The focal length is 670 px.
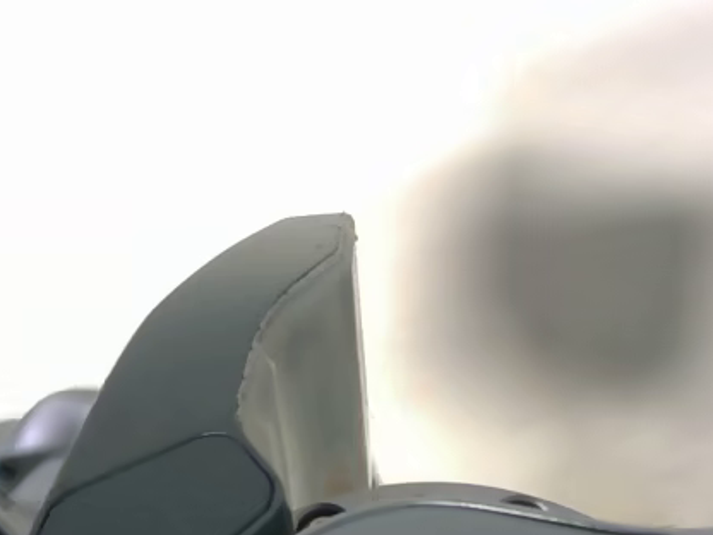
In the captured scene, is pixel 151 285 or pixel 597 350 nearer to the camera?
pixel 597 350

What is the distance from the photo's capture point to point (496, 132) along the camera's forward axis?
23.3 cm

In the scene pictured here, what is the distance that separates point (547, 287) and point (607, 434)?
0.07 metres

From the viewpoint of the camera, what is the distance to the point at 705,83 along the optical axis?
0.21 meters

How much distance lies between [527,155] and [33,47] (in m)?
0.19

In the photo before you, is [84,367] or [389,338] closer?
[389,338]

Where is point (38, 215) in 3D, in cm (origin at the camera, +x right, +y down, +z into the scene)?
(-13.8, -2.3, 28.7)

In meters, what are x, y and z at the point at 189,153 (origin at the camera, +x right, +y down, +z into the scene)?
(-0.065, -0.044, 0.260)

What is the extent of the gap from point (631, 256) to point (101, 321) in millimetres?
227

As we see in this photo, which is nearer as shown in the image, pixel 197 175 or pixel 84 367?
pixel 197 175

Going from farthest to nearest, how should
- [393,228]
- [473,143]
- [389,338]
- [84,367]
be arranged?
[84,367], [389,338], [393,228], [473,143]

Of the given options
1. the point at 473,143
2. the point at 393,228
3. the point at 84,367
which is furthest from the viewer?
the point at 84,367

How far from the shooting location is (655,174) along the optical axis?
0.749 ft

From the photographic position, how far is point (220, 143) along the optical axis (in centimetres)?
25.6

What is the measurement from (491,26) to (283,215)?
0.336ft

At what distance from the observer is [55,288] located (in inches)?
11.91

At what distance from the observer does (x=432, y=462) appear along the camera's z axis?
301 mm

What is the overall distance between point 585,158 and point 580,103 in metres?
0.02

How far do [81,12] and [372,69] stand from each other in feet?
0.36

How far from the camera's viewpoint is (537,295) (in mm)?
256

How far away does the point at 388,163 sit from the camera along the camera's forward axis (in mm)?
246

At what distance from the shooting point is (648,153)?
22.6 cm

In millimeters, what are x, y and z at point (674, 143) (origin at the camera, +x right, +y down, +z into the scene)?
(105, -41, 223)
